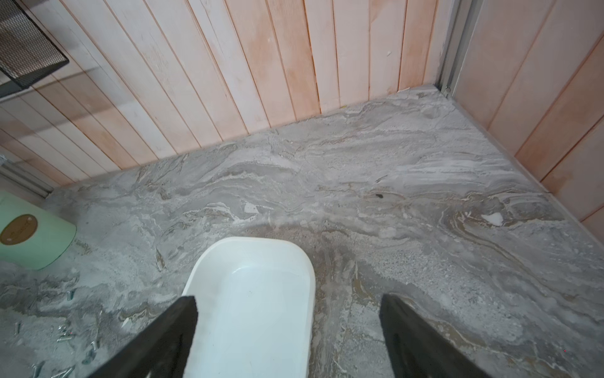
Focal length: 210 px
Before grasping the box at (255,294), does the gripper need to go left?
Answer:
yes
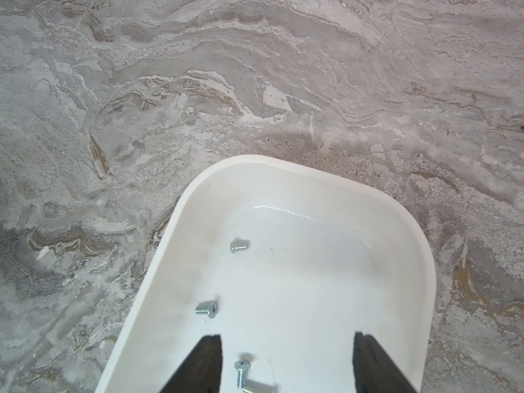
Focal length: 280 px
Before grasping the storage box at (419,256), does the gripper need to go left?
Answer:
no
